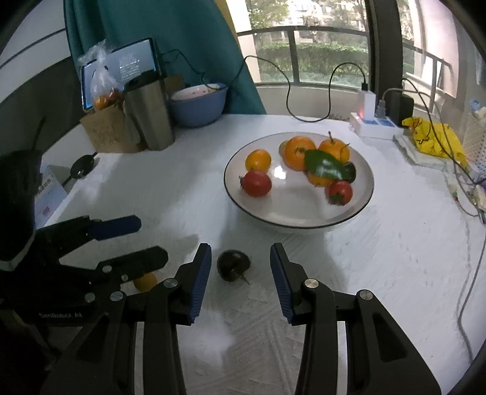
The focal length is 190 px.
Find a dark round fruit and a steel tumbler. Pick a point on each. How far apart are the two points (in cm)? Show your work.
Dark round fruit: pixel (233, 264), depth ≈ 14.1 cm
Steel tumbler: pixel (150, 117), depth ≈ 29.9 cm
Gap across the image ≈ 26.1 cm
Depth gap = 29.9 - 14.1 = 15.8 cm
Total distance = √(gap across the image² + depth gap²) = √(26.1² + 15.8²) = 30.5 cm
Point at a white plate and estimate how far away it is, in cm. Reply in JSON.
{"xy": [362, 199], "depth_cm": 15.6}
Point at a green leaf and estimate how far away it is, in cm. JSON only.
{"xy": [323, 166], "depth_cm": 17.6}
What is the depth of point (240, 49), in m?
0.284
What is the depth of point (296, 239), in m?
0.166
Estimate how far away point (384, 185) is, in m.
0.188
